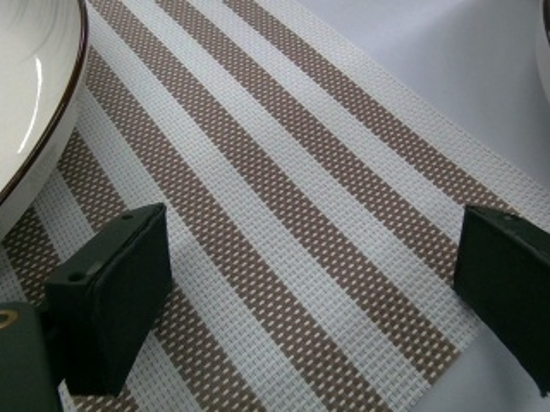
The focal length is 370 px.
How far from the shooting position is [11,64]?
13.2 cm

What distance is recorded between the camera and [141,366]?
91 mm

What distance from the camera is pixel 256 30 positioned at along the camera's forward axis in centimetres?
15.2

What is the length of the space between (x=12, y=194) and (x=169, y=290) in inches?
1.66

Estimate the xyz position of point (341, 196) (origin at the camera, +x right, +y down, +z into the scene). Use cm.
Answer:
(2.0, -0.3, 11.4)

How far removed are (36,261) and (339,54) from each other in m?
0.125

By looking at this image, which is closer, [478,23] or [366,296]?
[366,296]

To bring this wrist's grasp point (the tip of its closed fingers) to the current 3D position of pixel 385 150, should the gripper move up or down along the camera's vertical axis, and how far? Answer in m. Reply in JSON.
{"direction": "up", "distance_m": 0.026}

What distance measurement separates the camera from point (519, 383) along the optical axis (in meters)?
0.088

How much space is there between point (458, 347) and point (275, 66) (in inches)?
4.38

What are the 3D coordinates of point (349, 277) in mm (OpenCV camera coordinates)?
(20, 19, 101)

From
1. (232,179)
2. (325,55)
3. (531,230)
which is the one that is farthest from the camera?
(325,55)

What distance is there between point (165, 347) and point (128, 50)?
114 millimetres

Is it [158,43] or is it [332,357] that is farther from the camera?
[158,43]

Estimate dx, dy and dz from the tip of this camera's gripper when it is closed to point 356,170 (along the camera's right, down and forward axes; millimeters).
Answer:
(15, -19, 5)

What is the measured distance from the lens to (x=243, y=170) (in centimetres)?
11.8

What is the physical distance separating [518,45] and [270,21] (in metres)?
0.101

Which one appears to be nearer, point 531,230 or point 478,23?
point 531,230

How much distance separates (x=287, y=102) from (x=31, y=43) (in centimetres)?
9.4

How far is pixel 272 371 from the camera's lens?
0.296 feet

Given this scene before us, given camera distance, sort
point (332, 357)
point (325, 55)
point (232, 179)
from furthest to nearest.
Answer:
point (325, 55), point (232, 179), point (332, 357)

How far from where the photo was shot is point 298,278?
101 millimetres

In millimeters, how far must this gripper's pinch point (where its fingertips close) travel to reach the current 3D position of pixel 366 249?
18

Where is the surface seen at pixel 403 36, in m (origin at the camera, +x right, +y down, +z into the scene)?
(0.052, -0.069, 0.150)

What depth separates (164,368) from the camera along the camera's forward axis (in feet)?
0.298

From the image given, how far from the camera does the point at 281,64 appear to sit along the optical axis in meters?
0.142

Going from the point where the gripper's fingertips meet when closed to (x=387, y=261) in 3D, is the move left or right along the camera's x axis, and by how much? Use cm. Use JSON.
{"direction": "right", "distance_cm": 2.0}
